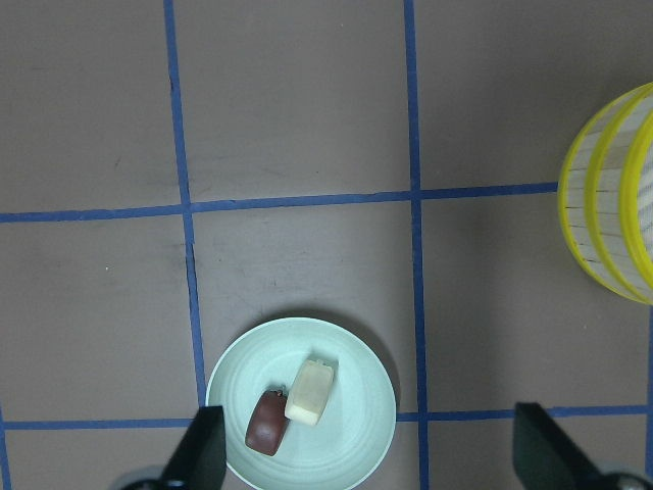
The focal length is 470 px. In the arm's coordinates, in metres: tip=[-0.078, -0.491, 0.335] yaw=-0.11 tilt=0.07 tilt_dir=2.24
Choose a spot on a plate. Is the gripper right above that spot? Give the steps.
Plate: pixel (332, 454)
Spot straight below the gripper: (360, 281)
Gap right in the picture ≈ -0.034 m
Gap up in the picture ≈ -0.191 m
Picture right, in the arm's axes = (cos(yaw), sin(yaw)) = (cos(-0.11), sin(-0.11)) = (0.994, -0.110)
Picture up, in the arm's axes = (-sin(yaw), cos(yaw)) = (0.110, 0.994)
Move = gap right * picture right + gap up * picture up = -0.034 * (0.994, -0.110) + (-0.191) * (0.110, 0.994) = (-0.055, -0.186) m
New position = tip + move = (-0.078, -0.491) + (-0.055, -0.186) = (-0.133, -0.677) m
Length of the move = sqrt((-0.055)^2 + (-0.186)^2) = 0.194 m
Lined up (within 0.02 m)? 0.194 >= 0.02, so no
